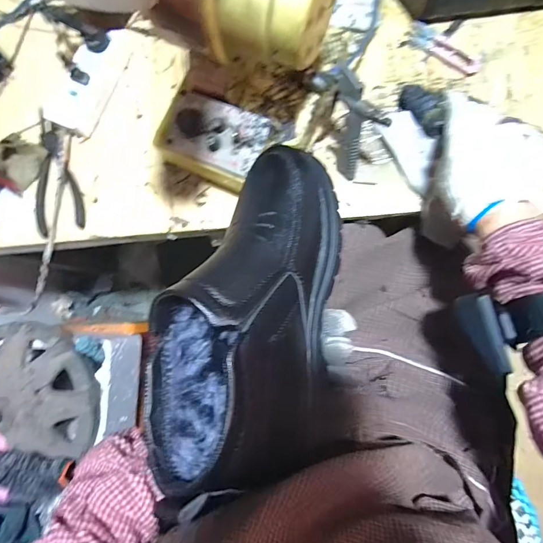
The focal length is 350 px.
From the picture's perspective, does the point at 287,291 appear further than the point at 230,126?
No

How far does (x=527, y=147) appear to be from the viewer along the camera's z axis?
1.051 feet

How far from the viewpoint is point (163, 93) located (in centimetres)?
48.6

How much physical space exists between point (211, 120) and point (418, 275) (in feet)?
1.053

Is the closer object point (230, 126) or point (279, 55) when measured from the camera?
point (279, 55)

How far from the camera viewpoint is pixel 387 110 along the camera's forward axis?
17.21 inches

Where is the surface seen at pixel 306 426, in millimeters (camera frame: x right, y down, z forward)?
(26, 113, 255)

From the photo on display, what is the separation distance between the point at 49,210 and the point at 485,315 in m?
0.538

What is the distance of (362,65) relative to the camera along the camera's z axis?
1.488 feet

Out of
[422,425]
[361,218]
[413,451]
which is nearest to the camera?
[413,451]

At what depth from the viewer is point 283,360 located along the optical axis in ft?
0.781

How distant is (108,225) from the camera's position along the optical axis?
47.2cm

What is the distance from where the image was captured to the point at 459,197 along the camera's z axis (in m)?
0.321

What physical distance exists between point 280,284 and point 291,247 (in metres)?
0.035

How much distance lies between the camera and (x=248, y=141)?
376 mm

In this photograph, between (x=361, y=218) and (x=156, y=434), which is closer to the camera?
(x=156, y=434)

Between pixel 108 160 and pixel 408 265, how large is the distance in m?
0.433

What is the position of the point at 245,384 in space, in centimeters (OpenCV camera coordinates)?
(-1.5, 6.6, 20.2)

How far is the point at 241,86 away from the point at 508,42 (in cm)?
34.3

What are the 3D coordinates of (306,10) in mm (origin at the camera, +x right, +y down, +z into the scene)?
(28, -203, 265)

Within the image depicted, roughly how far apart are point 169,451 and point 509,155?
1.236ft

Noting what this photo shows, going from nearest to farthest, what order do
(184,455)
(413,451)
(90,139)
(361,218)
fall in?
1. (184,455)
2. (413,451)
3. (361,218)
4. (90,139)

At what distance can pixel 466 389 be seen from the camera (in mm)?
386
